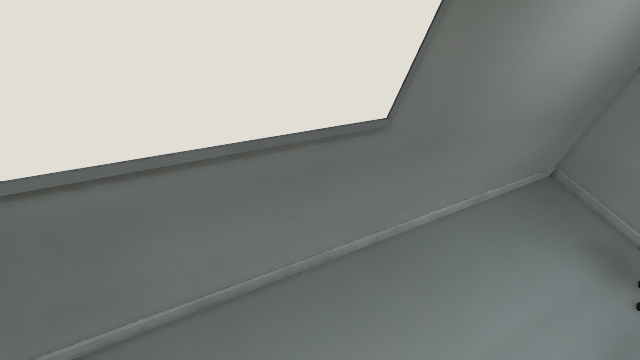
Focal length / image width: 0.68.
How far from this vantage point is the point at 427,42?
5.305 ft

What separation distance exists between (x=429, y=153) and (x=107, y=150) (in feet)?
5.275

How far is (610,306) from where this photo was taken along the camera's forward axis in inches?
115.44

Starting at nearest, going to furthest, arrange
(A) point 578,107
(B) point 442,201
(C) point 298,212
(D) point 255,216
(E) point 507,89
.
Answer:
(D) point 255,216, (C) point 298,212, (E) point 507,89, (B) point 442,201, (A) point 578,107

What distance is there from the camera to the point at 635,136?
339.5cm

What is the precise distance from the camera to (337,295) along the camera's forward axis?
236.6 cm

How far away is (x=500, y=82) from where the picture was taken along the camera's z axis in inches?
86.62

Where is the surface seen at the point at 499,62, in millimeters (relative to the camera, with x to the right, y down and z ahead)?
(834, -546, 2053)

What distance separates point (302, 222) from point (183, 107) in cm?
98.1

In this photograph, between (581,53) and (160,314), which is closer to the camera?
(160,314)

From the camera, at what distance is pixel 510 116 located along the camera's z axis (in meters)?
2.571

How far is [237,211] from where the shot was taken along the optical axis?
171.9 cm

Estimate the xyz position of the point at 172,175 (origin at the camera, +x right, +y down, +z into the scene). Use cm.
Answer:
(-46.4, -1.4, 139.0)

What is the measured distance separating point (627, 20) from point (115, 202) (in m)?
2.856

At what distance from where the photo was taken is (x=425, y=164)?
2.380m

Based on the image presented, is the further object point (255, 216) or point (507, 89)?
point (507, 89)

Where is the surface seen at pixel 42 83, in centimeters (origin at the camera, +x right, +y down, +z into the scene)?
(-60.8, -21.1, 96.8)

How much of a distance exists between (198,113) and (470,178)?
84.29 inches

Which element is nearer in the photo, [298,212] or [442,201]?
[298,212]

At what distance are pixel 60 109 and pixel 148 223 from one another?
54.9cm

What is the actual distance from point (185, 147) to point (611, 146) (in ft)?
11.563

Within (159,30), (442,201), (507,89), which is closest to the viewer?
(159,30)

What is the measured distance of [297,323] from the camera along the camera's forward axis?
2177 mm
